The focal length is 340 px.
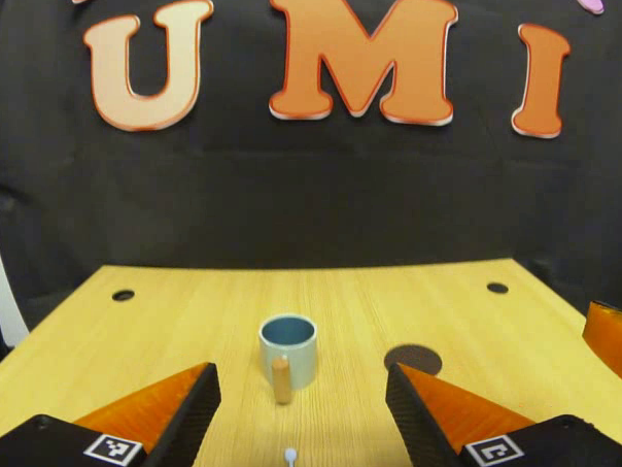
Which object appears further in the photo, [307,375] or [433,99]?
[433,99]

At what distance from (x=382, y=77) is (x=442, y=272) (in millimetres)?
458

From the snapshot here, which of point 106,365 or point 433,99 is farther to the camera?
point 433,99

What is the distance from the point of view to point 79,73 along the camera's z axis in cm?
47.0

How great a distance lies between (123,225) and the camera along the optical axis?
596 millimetres

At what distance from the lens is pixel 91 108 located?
502 millimetres

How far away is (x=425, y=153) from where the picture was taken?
0.573 metres

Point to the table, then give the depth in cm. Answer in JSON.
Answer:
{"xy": [78, 352], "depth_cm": 38.6}

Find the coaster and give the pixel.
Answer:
[413, 359]

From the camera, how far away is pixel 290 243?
2.108 feet

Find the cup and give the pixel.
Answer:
(287, 343)

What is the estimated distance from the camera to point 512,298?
0.568 m

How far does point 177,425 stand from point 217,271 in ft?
1.929

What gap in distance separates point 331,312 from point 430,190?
0.321 metres

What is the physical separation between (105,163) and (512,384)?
804 mm

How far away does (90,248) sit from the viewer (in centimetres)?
60.1

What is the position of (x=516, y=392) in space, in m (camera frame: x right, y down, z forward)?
(0.268, 0.236, 0.320)

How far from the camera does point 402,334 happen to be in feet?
1.517

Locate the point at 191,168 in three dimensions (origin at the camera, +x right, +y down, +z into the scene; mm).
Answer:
(-221, -135, 568)
